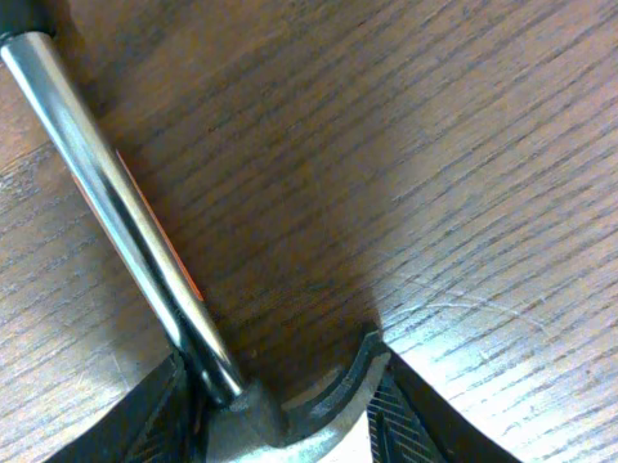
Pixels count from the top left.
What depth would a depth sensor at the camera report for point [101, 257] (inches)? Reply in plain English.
It's roughly 3.5 inches from the lens.
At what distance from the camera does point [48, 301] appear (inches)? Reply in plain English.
Close to 3.6 inches.
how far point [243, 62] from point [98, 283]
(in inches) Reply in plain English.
About 2.3 inches apart.
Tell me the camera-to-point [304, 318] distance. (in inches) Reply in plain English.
Point [304, 318] sits about 3.8 inches away.
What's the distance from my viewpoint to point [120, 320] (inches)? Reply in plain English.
The depth is 3.7 inches.
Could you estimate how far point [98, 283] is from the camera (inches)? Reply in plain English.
It's 3.6 inches away.
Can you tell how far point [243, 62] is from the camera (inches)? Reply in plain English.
3.2 inches, roughly.
